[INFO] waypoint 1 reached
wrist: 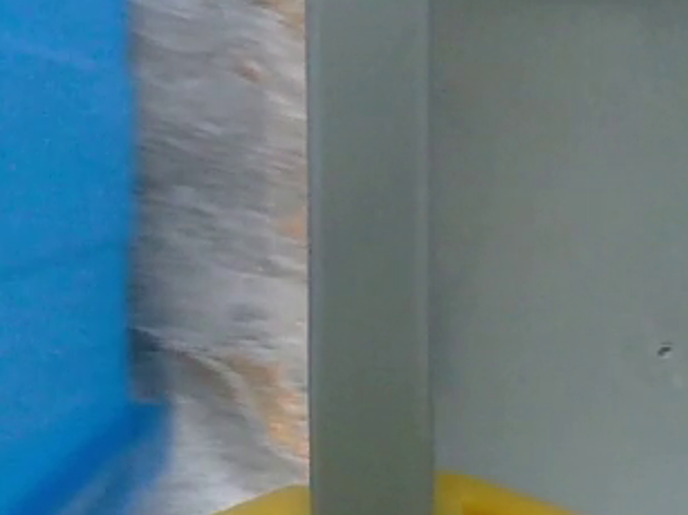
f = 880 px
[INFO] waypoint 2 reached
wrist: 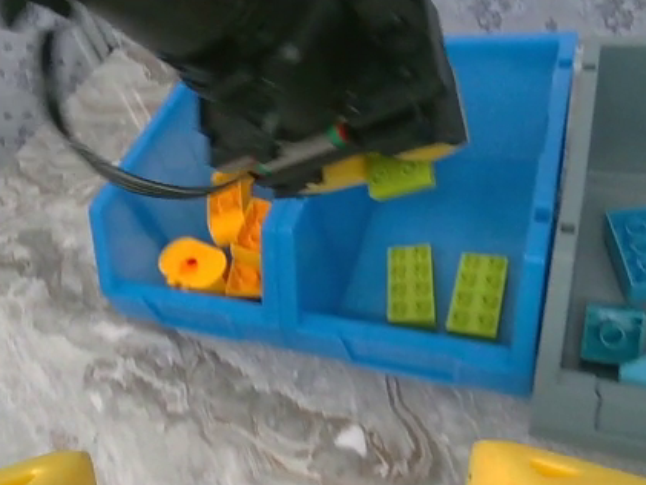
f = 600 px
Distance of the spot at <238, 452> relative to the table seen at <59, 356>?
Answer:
7.5 inches
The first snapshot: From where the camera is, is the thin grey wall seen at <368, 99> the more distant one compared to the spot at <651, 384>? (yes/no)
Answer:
no
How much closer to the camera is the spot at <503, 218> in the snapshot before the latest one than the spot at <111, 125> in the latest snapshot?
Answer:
19.9 inches
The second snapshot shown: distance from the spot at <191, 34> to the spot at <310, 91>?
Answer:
1.9 inches
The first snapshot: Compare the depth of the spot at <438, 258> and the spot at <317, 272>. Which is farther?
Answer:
the spot at <438, 258>
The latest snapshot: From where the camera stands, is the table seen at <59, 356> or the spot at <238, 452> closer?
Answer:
the spot at <238, 452>
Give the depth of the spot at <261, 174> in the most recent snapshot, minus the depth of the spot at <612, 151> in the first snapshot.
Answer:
2.1 inches
